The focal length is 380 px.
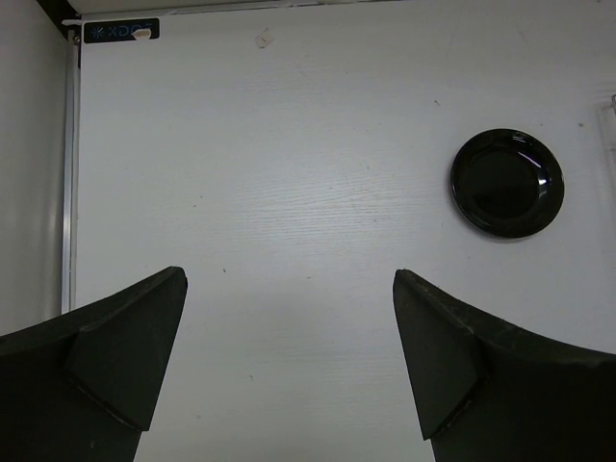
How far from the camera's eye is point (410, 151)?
1.706 ft

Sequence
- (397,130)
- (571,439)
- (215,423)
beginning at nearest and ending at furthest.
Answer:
(571,439) → (215,423) → (397,130)

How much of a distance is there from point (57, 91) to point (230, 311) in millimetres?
415

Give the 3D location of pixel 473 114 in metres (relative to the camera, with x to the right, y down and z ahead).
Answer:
(0.243, -0.170, 0.530)

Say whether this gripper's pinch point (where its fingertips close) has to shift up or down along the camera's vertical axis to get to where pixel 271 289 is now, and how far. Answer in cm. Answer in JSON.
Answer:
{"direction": "down", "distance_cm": 5.4}

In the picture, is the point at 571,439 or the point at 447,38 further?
the point at 447,38

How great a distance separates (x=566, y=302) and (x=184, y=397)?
1.652 feet

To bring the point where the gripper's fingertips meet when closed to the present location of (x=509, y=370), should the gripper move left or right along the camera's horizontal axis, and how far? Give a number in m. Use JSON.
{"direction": "right", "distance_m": 0.042}

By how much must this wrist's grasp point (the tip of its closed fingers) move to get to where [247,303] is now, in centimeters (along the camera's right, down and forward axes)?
(-6.2, 7.2, 33.6)

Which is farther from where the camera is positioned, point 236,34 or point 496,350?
point 236,34

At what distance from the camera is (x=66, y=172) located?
528 millimetres

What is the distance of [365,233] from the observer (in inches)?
19.71

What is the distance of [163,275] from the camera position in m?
0.13

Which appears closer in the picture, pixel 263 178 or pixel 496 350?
pixel 496 350

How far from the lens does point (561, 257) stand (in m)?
0.50

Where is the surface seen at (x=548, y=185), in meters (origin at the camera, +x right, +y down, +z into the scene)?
(0.330, -0.066, 0.499)

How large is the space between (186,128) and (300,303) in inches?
11.34

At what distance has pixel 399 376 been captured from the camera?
0.47 meters

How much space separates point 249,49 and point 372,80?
0.18m

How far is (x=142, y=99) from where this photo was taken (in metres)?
0.53

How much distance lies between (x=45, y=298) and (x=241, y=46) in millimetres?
442

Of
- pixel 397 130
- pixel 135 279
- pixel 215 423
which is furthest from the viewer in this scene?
pixel 397 130

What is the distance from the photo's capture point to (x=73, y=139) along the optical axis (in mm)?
535

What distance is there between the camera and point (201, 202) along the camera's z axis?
1.665 ft

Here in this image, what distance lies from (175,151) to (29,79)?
22.0 centimetres

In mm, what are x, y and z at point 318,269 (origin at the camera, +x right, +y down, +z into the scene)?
(23, 45, 492)

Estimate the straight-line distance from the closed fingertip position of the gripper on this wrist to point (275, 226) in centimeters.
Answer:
35.5
